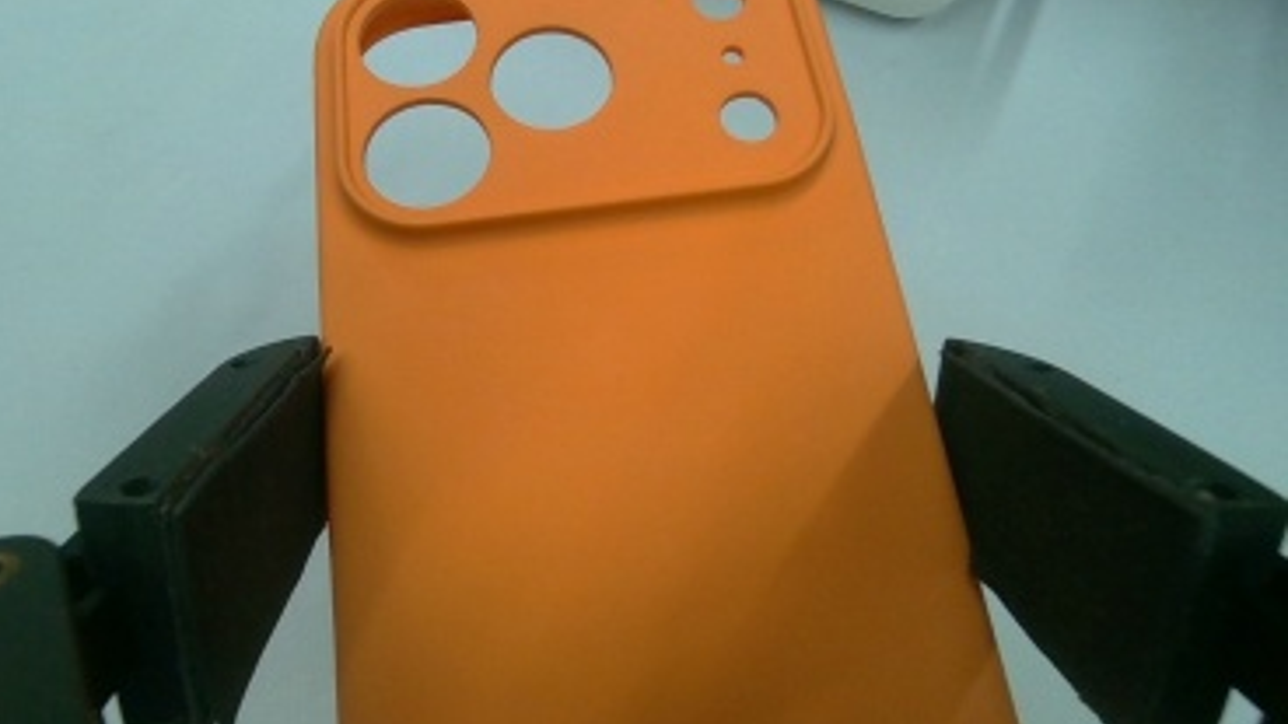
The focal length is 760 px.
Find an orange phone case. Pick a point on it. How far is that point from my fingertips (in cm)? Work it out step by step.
Where the fingertips would meet: pixel (615, 379), depth ≈ 11.2 cm
Orange phone case: pixel (645, 522), depth ≈ 7.7 cm
Forward = object depth - fingertip depth = 7.7 - 11.2 = -3.5 cm
Right of the fingertips ≈ 0.0 cm
Down from the fingertips ≈ 1.3 cm
Straight-line distance = √(forward² + right² + down²) = √((-3.5)² + 0.0² + 1.3²) = 3.7 cm
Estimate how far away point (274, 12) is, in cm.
26.3
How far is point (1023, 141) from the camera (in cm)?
23.0
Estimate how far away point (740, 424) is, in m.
0.080
